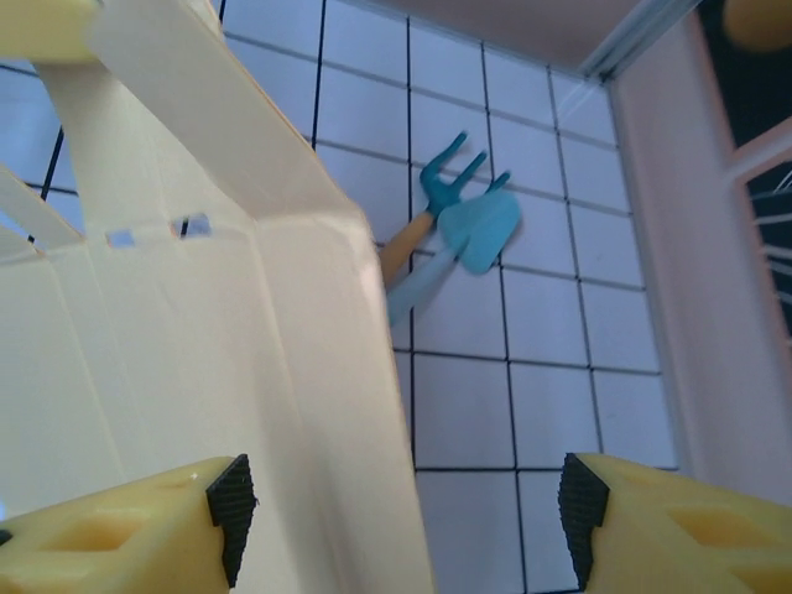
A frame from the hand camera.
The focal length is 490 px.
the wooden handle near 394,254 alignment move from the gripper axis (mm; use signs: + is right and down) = [-5, 84]
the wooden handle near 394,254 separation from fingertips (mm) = 352
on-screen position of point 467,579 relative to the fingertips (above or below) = below
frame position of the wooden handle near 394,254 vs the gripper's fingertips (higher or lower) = higher
